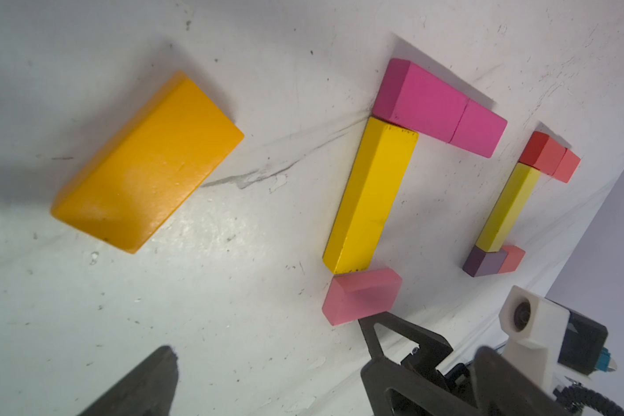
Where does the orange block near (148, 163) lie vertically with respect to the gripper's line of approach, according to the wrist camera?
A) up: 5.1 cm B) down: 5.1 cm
A
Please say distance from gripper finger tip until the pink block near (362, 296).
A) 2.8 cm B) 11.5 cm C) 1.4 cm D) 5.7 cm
B
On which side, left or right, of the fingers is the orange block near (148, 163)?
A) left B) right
A
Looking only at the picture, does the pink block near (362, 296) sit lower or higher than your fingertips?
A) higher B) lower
A
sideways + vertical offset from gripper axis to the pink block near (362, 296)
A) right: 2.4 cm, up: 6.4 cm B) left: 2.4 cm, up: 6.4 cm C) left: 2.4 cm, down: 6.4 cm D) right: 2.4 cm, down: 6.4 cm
D
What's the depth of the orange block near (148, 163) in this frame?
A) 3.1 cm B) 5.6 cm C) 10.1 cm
C
